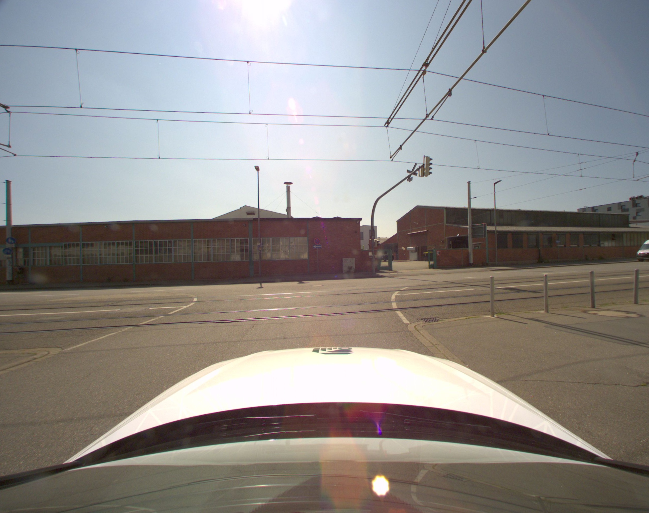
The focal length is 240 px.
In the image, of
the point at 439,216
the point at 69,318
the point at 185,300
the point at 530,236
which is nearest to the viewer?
the point at 69,318

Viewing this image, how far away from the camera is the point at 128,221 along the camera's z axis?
2095cm

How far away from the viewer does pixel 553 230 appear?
29.9 meters

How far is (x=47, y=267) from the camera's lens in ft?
71.6

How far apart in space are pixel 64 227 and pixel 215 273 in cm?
1425

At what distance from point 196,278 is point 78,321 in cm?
1544

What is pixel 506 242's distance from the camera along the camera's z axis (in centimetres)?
2794

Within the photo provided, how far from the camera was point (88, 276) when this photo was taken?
2147 cm

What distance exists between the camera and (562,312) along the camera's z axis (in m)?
5.55

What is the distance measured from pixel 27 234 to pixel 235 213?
21.0 meters

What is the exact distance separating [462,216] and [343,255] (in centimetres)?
2111

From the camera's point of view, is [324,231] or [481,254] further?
[481,254]

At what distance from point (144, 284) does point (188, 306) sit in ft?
49.5

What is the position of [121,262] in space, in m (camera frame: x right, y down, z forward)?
(-18.79, 0.63, 22.01)

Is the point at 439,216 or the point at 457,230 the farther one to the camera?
the point at 439,216

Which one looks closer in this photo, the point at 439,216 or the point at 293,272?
the point at 293,272

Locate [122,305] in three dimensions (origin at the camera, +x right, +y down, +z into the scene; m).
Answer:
(-7.73, 1.87, 9.10)

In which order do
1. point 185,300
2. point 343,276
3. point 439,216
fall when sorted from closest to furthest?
point 185,300, point 343,276, point 439,216

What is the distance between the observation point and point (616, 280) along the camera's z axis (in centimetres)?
1100

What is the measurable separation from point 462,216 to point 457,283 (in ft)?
84.5

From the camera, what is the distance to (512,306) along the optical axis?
6.57m

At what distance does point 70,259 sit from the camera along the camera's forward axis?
2185 cm

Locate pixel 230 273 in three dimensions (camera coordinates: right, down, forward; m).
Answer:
(-8.70, 1.64, 21.37)
